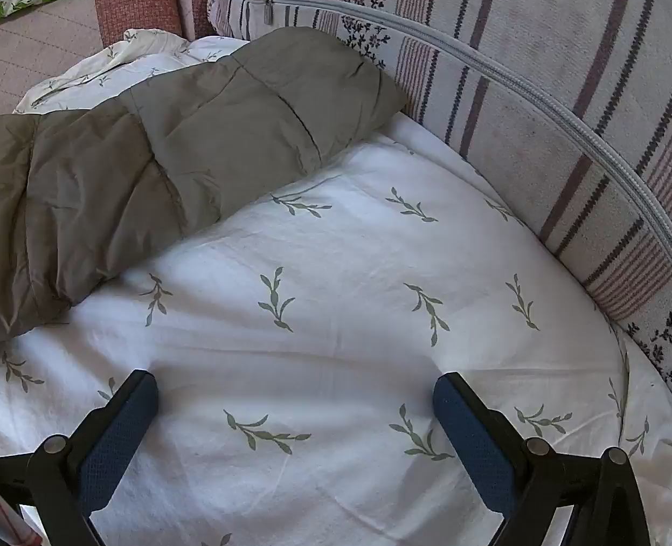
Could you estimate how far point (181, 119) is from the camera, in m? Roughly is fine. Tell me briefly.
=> Depth: 0.16 m.
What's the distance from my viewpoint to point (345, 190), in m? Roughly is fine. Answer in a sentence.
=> The depth is 0.16 m.
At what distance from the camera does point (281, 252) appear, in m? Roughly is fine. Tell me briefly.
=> About 0.14 m.
